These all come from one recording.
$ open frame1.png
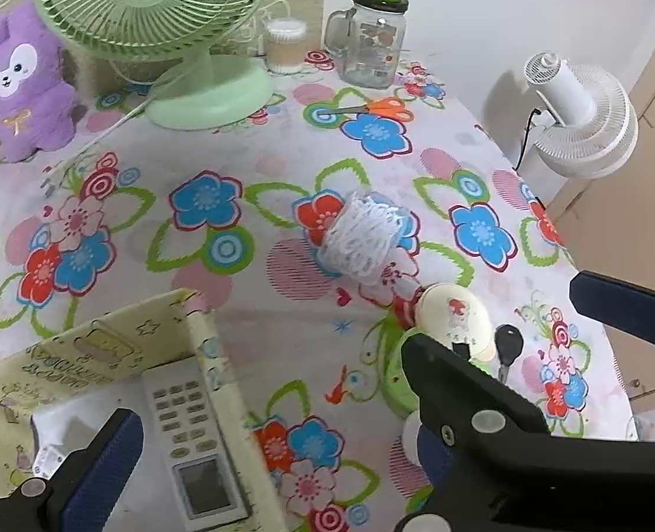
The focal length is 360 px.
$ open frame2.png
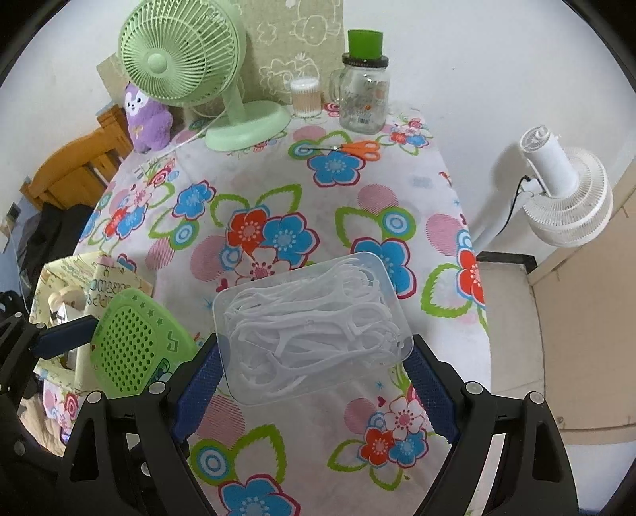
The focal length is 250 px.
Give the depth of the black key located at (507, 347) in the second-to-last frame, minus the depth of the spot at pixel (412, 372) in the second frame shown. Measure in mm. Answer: 202 mm
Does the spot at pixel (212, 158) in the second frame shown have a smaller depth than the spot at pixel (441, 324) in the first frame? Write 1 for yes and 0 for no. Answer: 0
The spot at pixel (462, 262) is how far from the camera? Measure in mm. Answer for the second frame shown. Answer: 254 mm
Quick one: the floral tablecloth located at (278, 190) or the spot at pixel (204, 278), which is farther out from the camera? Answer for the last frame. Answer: the floral tablecloth located at (278, 190)
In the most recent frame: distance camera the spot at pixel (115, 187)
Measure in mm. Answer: 391 mm
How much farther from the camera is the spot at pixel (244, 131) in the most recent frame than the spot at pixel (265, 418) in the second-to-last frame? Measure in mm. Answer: 124 mm
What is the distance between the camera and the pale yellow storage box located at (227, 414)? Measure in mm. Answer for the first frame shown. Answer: 162 mm
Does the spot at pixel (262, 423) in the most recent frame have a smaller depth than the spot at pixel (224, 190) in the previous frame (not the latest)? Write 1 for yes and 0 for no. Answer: 1
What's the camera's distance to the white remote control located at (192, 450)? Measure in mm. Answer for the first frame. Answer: 205 mm
